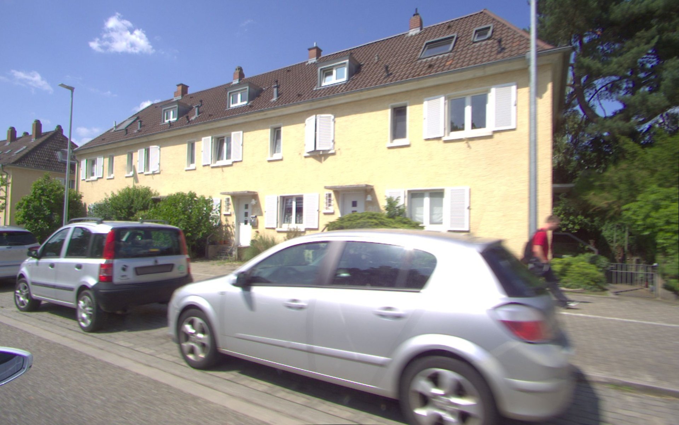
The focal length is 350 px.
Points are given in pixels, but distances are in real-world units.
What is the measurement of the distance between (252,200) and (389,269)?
12381mm

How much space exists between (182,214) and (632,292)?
15.9 m

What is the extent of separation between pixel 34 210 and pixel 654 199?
2804 cm

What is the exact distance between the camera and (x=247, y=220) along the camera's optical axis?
16.1 m

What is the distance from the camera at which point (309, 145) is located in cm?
1388

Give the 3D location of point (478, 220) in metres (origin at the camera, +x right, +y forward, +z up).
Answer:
(4.25, 10.65, -0.03)

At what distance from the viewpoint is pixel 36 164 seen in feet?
98.6

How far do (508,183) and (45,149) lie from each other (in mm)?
38684

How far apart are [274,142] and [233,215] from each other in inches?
148

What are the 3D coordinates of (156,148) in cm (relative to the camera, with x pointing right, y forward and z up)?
(-1012, 1917, 371)

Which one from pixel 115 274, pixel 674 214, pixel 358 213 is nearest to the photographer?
pixel 115 274

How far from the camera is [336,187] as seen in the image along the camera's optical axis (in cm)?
1253

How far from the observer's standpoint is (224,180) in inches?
649

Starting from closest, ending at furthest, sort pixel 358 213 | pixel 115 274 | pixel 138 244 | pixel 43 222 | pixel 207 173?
pixel 115 274
pixel 138 244
pixel 358 213
pixel 207 173
pixel 43 222

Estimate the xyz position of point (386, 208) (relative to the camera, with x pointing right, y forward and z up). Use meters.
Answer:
(1.55, 11.61, 0.33)

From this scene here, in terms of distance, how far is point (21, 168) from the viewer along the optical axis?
2907cm

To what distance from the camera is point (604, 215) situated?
11.7 m

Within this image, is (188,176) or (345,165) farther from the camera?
(188,176)

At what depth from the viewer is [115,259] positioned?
4956mm

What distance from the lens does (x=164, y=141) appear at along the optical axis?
1897 centimetres

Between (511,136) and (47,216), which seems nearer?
(511,136)

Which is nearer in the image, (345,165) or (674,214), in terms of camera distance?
(674,214)

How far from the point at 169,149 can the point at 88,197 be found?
353 inches
